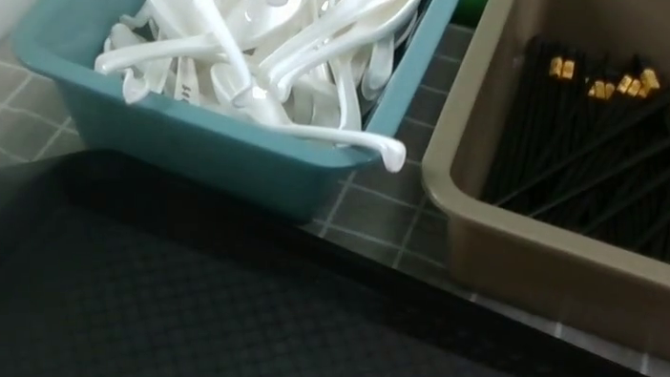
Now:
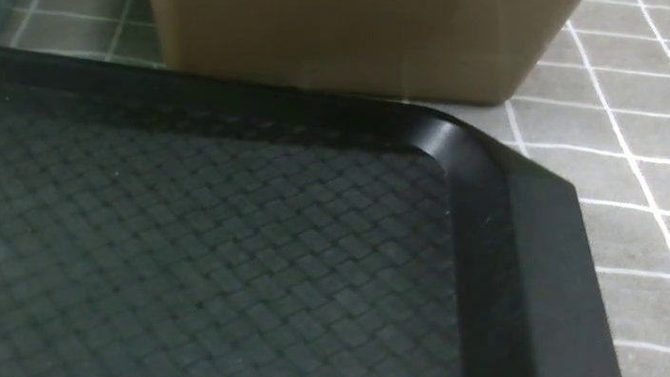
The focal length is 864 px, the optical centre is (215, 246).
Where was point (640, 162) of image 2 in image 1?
out of view
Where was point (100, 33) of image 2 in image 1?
[399, 219]
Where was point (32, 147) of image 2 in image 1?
[328, 338]
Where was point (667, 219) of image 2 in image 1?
out of view
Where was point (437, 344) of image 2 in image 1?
out of view
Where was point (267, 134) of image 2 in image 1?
[514, 367]
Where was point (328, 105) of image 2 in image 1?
[572, 357]
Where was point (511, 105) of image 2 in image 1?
out of view
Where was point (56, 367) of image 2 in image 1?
out of view
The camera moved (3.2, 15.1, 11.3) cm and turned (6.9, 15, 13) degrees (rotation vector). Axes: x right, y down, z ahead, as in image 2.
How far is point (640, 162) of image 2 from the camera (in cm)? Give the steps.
In image 1: out of view, so can't triangulate
Depth by eye ≈ 39.2 cm
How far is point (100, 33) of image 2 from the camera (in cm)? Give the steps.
In image 1: (399, 219)
Lens distortion: small
Without the rotation = (399, 219) rotated by (-6.9, -15, -13) degrees = (173, 308)
Shift in y = 308 - 33 = 275 px
Pixels from centre = 308 - 246 = 62 px
Depth = (focal length * move down - pixels from centre * move ahead) / shift = (864 * 15.1 - 62 * 11.3) / 275 = (13046.4 - 700.6) / 275 = 12345.8 / 275 = 44.9 cm
